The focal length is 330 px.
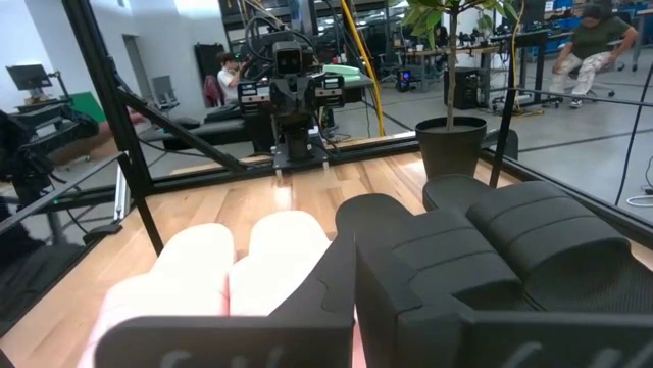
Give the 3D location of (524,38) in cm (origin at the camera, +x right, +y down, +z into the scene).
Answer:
(205.6, -152.2, 337.8)

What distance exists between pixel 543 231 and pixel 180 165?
0.872m

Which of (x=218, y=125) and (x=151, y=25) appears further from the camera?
(x=151, y=25)

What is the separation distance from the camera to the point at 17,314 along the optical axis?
15.59 inches

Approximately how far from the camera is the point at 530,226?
0.245m

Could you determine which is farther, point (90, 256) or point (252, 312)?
point (90, 256)

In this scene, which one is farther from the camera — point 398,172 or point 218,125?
point 218,125

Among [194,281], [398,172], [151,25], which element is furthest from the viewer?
[151,25]

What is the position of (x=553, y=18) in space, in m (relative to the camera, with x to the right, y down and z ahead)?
(2.636, -1.931, 3.785)

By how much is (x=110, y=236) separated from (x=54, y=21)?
5.004 meters

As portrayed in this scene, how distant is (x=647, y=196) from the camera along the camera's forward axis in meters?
2.076

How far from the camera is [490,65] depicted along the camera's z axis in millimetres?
4053

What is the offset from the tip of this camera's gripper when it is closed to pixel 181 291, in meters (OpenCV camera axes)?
(-0.112, 0.056, 0.123)

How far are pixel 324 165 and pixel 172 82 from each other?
14.931 ft

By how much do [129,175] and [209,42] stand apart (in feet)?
15.276

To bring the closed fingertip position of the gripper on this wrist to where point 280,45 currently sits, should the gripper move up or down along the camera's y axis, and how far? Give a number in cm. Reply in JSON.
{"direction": "up", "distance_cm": 25.4}

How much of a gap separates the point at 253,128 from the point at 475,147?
0.709 meters

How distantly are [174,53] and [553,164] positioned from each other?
14.773 ft

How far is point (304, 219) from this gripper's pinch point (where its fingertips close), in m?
0.253

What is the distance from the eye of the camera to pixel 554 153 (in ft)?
8.982

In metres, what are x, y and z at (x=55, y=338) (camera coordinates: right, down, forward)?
(-0.291, 0.164, 0.354)

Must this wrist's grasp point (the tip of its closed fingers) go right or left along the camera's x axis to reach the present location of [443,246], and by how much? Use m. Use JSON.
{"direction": "right", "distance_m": 0.073}

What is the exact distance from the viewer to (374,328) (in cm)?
7.6

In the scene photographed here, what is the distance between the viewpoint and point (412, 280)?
0.236 feet

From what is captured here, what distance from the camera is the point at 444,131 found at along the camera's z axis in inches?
22.89

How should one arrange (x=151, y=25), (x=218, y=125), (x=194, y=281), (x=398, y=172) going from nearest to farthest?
(x=194, y=281)
(x=398, y=172)
(x=218, y=125)
(x=151, y=25)

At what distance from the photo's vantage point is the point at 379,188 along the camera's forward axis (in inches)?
24.21
